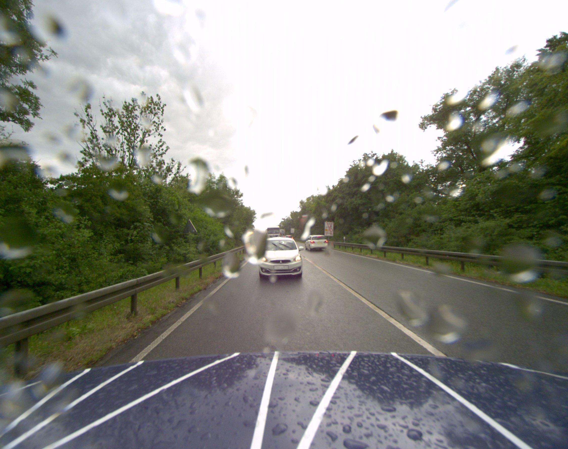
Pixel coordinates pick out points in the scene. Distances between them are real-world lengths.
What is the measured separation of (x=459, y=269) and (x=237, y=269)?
33.3ft

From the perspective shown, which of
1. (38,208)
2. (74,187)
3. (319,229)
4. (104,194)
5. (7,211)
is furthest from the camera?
(319,229)

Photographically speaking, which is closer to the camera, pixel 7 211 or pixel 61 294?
pixel 61 294

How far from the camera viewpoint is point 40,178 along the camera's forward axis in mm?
7147

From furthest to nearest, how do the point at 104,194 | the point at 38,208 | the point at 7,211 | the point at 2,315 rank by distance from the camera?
the point at 104,194 → the point at 38,208 → the point at 7,211 → the point at 2,315

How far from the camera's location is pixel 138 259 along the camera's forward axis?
891cm

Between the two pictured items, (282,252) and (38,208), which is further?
(282,252)

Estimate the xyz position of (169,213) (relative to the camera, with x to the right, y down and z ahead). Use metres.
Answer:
(-6.05, -0.55, 11.90)

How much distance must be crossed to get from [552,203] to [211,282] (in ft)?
43.7

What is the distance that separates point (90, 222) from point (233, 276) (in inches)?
229

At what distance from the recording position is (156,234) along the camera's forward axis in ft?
35.4

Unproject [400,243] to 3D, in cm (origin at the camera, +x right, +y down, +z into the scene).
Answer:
(852, 144, 1688)

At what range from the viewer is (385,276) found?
28.7 feet

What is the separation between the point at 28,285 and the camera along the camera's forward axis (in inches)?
170

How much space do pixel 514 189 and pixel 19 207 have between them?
16.7m

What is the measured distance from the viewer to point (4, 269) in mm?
3610

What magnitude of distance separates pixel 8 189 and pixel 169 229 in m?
5.52

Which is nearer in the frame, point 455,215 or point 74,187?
point 74,187

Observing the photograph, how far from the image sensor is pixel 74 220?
651 centimetres

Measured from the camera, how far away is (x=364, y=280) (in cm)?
816

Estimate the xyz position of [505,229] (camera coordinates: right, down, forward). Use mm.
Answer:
(8446, 205, 8940)

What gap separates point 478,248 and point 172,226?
14.8m

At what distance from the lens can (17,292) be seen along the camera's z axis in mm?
4316
